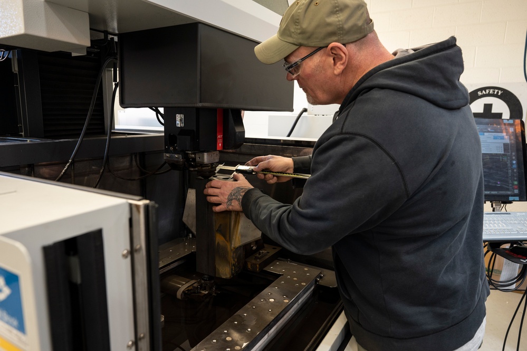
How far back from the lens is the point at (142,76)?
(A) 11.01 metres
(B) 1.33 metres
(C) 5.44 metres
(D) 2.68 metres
(B)

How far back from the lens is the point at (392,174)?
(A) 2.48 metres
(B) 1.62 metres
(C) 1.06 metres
(C)

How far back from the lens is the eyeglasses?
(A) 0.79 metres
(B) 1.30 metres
(B)

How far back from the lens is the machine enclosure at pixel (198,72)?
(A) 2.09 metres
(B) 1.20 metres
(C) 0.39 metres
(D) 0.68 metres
(B)

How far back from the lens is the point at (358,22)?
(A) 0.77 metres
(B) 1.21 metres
(B)

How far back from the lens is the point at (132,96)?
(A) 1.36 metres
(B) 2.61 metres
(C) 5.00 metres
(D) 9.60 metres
(A)

